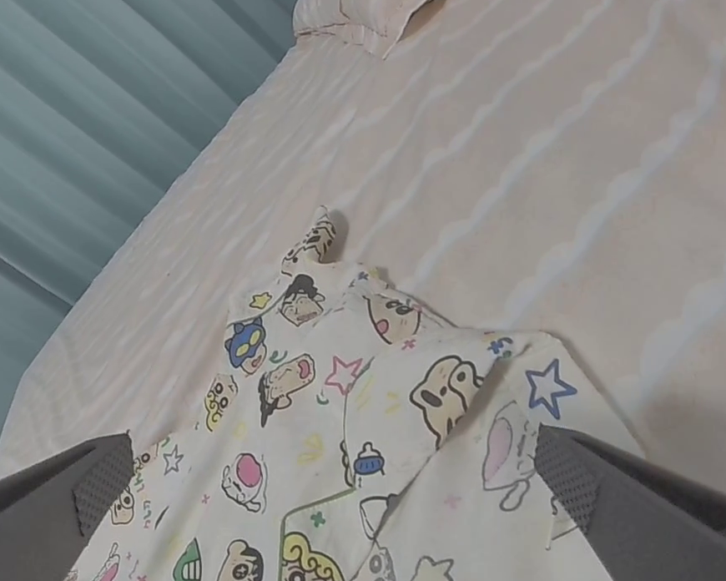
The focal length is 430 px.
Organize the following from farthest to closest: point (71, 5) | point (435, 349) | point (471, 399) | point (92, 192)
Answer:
point (92, 192), point (71, 5), point (435, 349), point (471, 399)

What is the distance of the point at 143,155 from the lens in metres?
1.344

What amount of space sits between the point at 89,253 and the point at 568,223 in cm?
167.6

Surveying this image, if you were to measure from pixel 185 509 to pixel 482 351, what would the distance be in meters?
0.258

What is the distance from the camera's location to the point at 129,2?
3.498ft

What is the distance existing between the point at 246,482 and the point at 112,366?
18.87 inches

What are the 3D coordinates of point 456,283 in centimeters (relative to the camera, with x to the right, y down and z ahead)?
(5.9, -0.4, 26.9)

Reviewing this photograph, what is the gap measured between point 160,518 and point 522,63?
0.498 metres

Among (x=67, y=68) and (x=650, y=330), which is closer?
(x=650, y=330)

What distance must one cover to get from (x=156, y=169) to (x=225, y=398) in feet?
4.285

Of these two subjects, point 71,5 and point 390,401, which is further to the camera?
point 71,5

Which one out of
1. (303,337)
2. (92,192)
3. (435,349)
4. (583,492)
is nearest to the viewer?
(583,492)

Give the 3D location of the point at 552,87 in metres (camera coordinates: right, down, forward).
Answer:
(0.148, -0.151, 0.296)

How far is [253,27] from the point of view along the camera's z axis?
1261 millimetres

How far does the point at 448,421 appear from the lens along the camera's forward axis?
207mm

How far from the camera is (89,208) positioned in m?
1.362

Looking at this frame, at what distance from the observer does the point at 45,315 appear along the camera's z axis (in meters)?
1.506

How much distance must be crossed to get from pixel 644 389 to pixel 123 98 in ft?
5.075

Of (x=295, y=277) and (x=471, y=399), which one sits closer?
(x=471, y=399)

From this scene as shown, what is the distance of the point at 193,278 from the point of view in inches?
23.17

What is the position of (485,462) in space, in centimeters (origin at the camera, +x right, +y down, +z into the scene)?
(5.7, 7.9, 19.4)

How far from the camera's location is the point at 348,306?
11.23 inches

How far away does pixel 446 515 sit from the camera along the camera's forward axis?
19.0 cm
